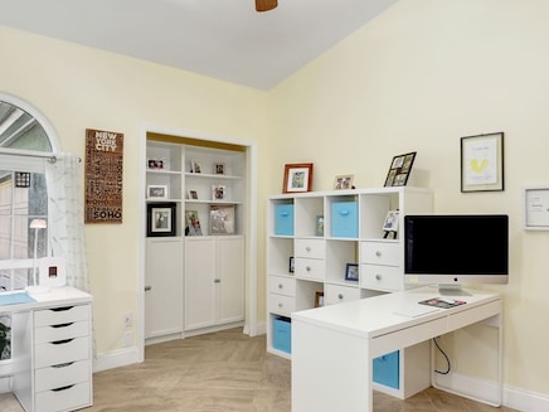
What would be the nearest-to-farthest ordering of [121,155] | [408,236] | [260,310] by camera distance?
[408,236] → [121,155] → [260,310]

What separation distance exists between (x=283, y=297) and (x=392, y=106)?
1912 millimetres

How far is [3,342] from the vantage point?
2.98 metres

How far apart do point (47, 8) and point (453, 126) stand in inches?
118

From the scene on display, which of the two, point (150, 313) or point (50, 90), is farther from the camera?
point (150, 313)

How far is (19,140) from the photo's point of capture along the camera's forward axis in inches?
120

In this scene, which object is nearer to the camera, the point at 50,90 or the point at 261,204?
the point at 50,90

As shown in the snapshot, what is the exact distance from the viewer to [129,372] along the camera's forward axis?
131 inches

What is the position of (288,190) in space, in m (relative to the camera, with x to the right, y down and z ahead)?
(0.14, -0.15, 4.19)

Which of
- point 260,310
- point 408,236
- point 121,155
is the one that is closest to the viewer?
point 408,236

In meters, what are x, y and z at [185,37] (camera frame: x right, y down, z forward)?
(-0.74, -1.39, 3.46)

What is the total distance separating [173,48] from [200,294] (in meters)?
2.41

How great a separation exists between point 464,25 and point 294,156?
1.85 meters

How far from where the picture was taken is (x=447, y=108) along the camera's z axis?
3.25 meters

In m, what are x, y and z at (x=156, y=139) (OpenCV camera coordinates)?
(-1.14, -0.65, 4.05)

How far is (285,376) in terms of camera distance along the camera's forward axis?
3.36m

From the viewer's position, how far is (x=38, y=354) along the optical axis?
8.29 feet

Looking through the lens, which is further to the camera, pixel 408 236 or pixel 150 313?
pixel 150 313

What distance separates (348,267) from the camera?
360 centimetres

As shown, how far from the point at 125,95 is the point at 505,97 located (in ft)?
9.49

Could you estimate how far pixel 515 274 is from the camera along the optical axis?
2.94 metres

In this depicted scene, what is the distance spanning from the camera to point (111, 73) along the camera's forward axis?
11.4ft

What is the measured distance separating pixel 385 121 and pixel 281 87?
53.9 inches
